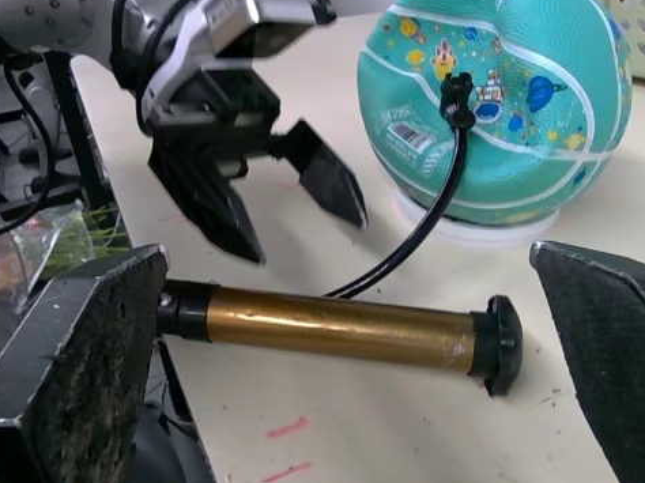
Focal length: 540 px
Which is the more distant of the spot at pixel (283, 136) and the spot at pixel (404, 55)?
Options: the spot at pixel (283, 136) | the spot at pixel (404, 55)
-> the spot at pixel (404, 55)
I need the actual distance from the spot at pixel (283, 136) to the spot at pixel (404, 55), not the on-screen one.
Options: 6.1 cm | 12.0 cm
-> 12.0 cm
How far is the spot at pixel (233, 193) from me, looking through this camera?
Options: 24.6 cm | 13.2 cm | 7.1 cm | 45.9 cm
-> 24.6 cm
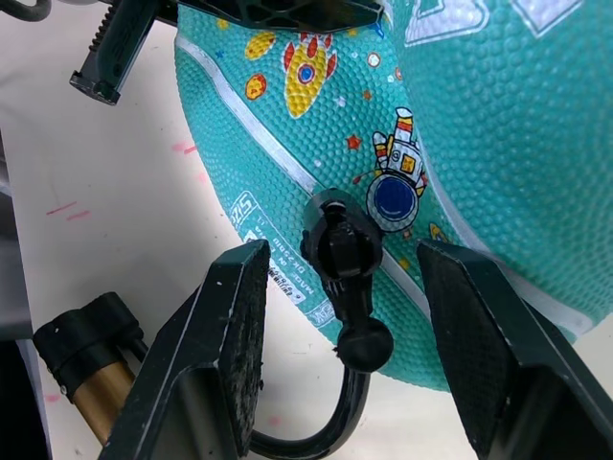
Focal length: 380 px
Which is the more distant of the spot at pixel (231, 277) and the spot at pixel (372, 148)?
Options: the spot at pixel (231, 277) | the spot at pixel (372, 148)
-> the spot at pixel (372, 148)
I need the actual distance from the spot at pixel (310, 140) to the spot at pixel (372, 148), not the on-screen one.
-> 2.0 cm
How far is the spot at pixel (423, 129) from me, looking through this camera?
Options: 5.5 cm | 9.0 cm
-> 9.0 cm
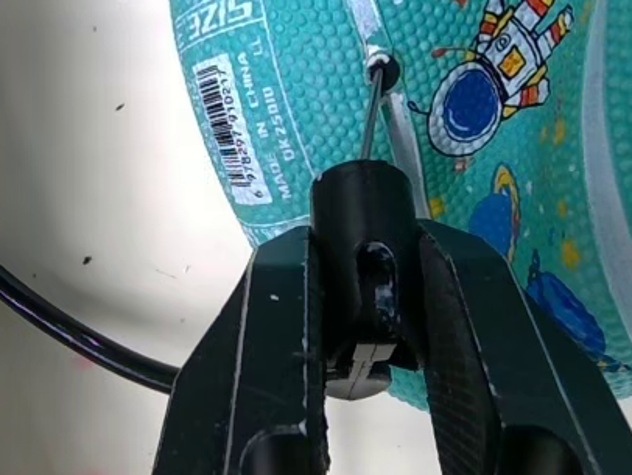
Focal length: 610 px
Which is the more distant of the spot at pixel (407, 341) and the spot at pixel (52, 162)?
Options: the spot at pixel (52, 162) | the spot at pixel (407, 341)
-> the spot at pixel (52, 162)
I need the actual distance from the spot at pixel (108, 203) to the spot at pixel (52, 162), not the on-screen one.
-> 2.2 cm
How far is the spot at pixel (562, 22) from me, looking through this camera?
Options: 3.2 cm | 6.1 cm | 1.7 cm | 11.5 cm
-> 11.5 cm
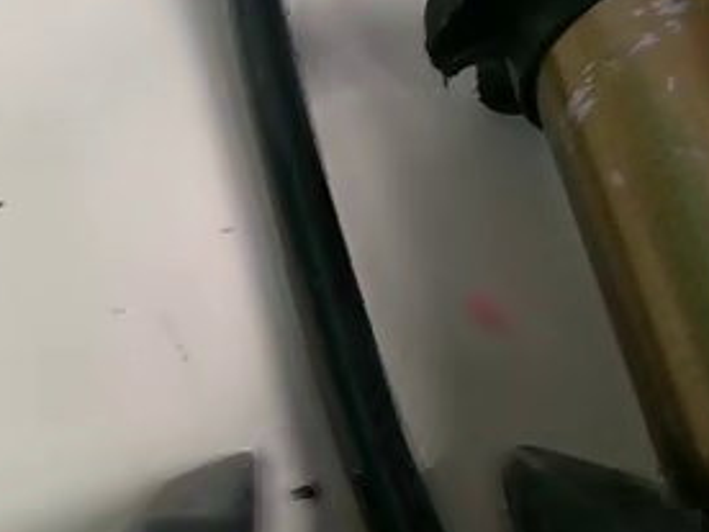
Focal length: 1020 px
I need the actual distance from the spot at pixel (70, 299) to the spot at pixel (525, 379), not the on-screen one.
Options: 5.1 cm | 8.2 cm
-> 5.1 cm
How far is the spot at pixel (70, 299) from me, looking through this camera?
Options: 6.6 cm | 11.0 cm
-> 11.0 cm
